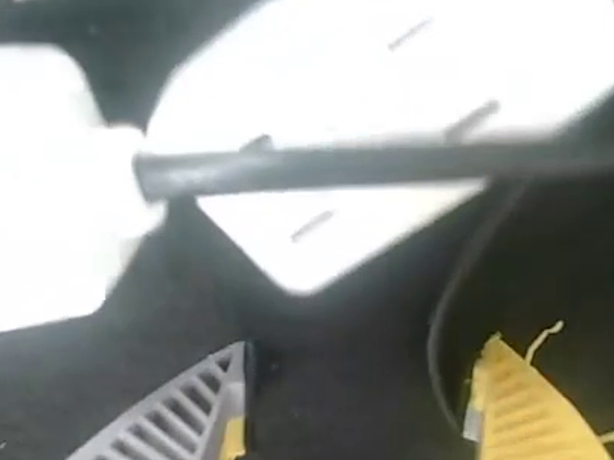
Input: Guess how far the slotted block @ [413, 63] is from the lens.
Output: 67 millimeters
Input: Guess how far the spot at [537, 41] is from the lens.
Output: 67 millimeters
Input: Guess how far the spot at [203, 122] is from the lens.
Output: 70 millimeters
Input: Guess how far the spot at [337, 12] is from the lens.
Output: 66 millimeters
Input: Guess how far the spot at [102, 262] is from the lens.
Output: 75 millimeters
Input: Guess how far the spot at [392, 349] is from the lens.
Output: 116 millimeters
